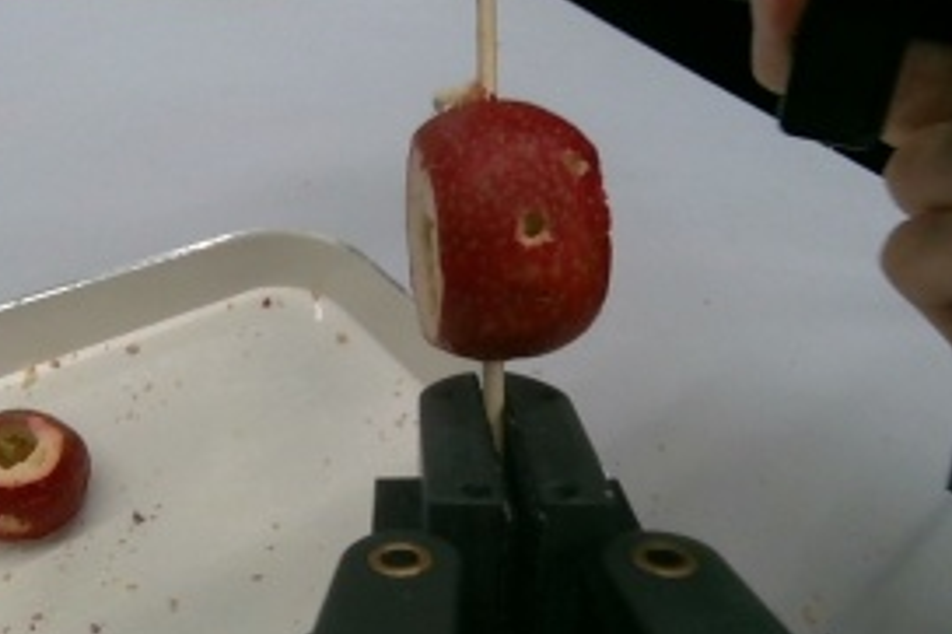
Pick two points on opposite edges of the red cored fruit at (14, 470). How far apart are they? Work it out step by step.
Physical span ≈ 2.8 cm
Edges: (14, 411), (14, 537)
Apparent span = 537 − 411 = 126 px
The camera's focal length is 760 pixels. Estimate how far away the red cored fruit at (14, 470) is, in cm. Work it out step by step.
Distance = focal length × physical span / apparent span = 760 × 2.8 / 126 = 16.9 cm
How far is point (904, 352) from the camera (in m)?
0.292
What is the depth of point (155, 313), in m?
0.221
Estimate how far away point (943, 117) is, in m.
0.124
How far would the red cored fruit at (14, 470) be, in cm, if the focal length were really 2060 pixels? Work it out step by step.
Distance = focal length × physical span / apparent span = 2060 × 2.8 / 126 = 45.8 cm
